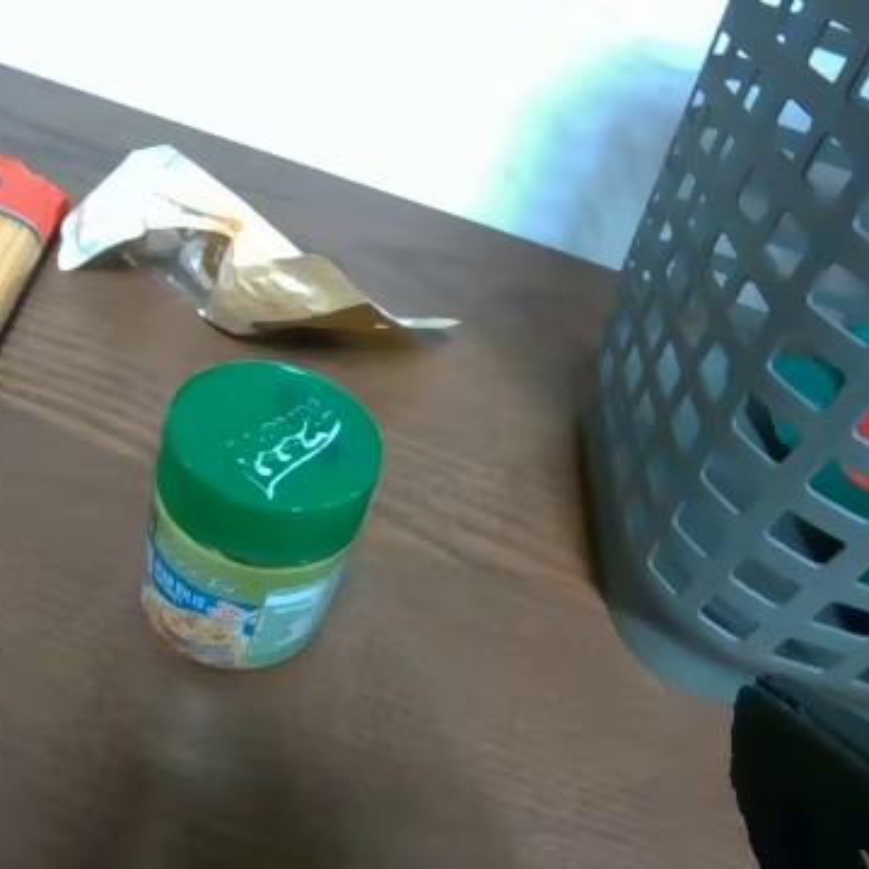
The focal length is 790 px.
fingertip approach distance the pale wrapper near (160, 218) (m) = 0.34
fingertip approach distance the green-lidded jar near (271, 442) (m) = 0.13
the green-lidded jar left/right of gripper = left
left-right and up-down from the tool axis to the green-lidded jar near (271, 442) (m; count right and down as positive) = -0.02, 0.03
